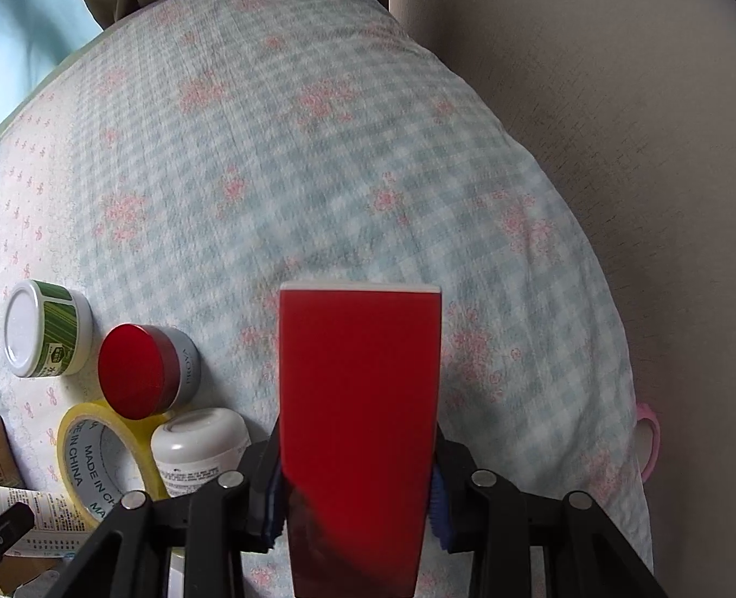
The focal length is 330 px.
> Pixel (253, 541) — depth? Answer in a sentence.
The distance between the camera and pixel (253, 541) comes out to 59 mm.
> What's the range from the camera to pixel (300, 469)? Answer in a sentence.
From the lens, pixel (300, 469) is about 80 mm away.
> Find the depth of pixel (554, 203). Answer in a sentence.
The distance between the lens and pixel (554, 203) is 176 mm.
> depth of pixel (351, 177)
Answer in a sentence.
Pixel (351, 177) sits 176 mm from the camera.
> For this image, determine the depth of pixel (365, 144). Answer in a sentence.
The estimated depth of pixel (365, 144) from the camera is 180 mm.
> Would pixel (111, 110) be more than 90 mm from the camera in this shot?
Yep
